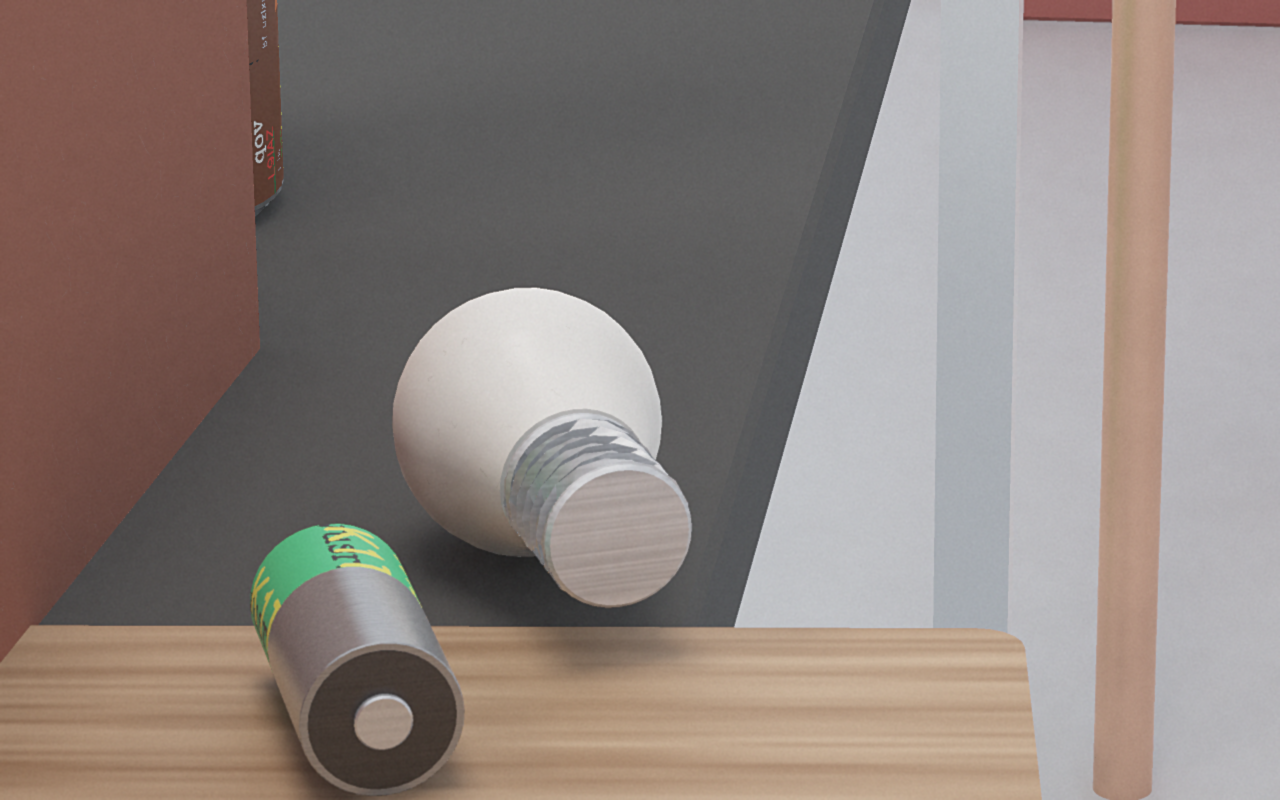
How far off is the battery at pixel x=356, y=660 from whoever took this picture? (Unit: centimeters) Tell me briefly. About 75.8 cm from the camera.
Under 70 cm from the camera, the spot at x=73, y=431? no
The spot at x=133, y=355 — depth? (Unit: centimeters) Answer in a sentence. The camera is 87.9 cm from the spot at x=133, y=355.
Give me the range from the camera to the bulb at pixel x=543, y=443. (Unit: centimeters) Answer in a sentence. I'd say 81.7 cm.
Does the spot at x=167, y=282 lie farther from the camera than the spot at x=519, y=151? no
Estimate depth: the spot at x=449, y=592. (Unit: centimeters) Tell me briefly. Looks like 84.6 cm.
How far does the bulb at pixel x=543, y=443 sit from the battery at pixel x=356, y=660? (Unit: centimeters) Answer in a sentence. My estimate is 7.3 cm.
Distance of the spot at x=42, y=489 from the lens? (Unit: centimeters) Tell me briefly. 83.2 cm, roughly.
